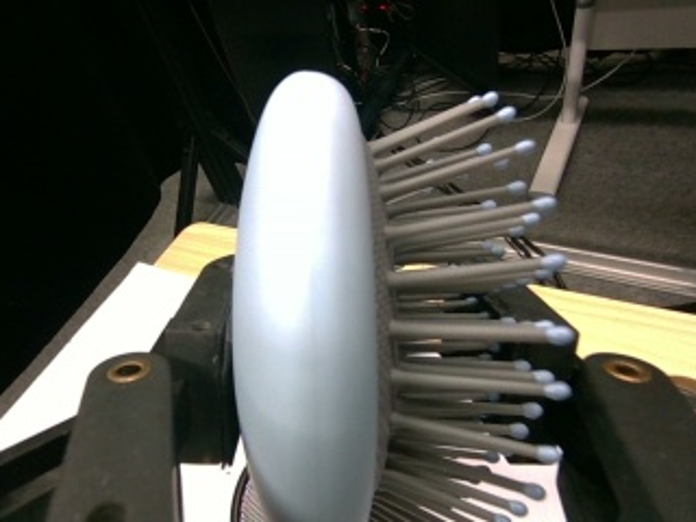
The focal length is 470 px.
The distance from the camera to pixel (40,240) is 42.9 in.
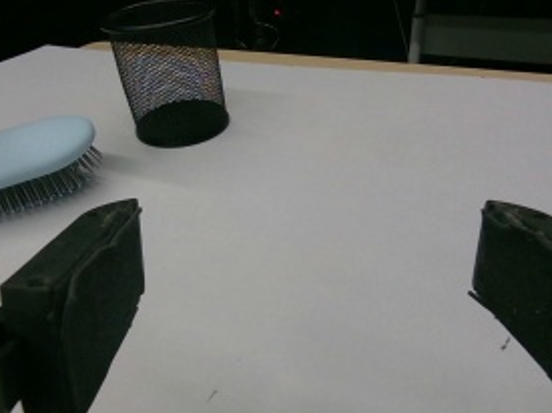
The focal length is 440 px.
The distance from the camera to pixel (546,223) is 3.3 in.
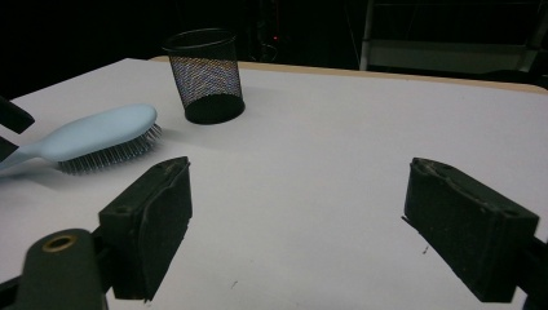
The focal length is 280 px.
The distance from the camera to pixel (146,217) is 2.6 in.
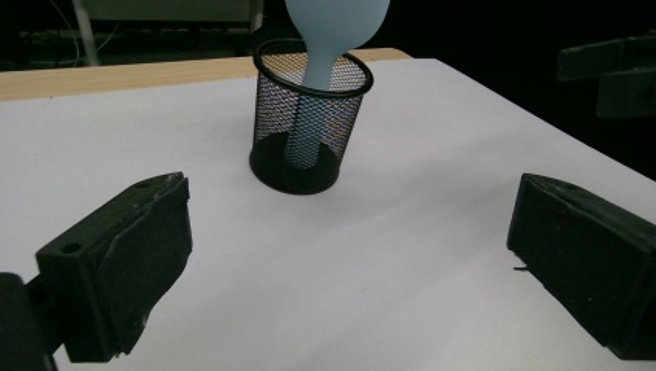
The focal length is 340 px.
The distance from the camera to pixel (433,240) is 11.1 in.
